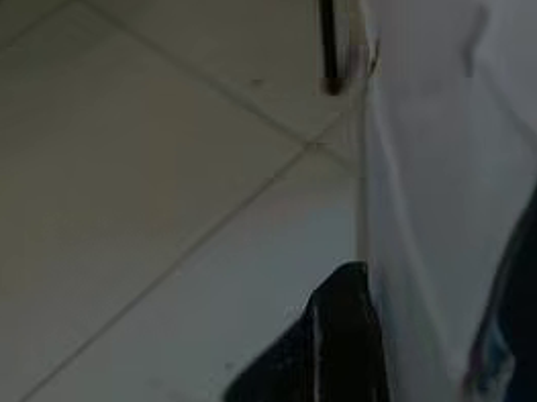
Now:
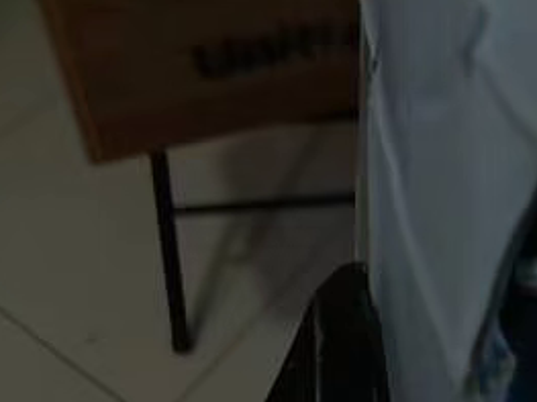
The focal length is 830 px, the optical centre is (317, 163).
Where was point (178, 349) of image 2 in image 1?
[329, 90]
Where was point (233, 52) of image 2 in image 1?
out of view
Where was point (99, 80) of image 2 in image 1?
out of view
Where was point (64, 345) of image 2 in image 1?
[232, 87]
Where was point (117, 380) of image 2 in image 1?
[277, 113]
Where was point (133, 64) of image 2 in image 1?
out of view
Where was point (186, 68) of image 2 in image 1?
out of view
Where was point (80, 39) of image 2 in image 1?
out of view
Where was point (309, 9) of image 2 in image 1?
out of view
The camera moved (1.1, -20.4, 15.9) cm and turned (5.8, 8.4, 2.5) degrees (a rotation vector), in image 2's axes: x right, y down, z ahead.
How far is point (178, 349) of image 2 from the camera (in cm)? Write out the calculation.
In image 1: (329, 90)
Lens distortion: small
With the camera's turn undone = (329, 90) rotated by (-5.8, -8.4, -2.5) degrees = (205, 176)
Parallax in y = 176 − 349 = -173 px
Pixels from centre = 176 − 163 = 13 px
Depth = (focal length × move down − pixels from centre × move ahead) / parallax = (830 × (-20.4) − 13 × 15.9) / (-173) = (-16932 − 206.7) / (-173) = -17138.7 / (-173) = 99.1 cm
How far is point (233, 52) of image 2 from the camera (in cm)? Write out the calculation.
In image 1: out of view, so can't triangulate
Estimated depth ≈ 62.6 cm
